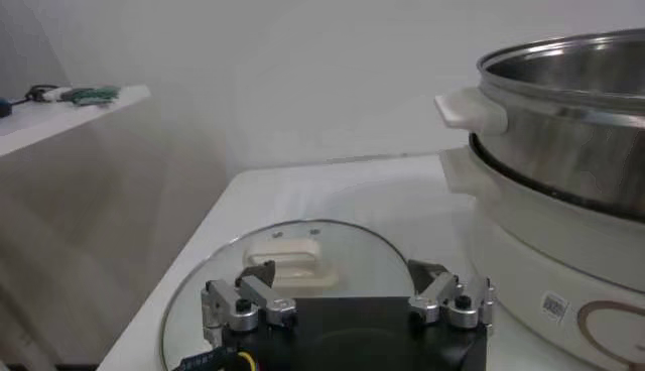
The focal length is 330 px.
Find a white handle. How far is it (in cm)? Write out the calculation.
Location: (471, 112)
Edges: (439, 111), (505, 111)
Size in pixels = 505 − 439 = 66 px
Actual size ≈ 5.1 cm
Distance = focal length × actual size ÷ size in pixels = 330 × 5.1 ÷ 66 = 25.5 cm
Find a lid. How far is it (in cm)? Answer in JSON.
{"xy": [341, 251], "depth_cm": 43.2}
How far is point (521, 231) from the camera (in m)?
0.27
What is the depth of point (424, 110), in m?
0.63
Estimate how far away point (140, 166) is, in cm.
73.8
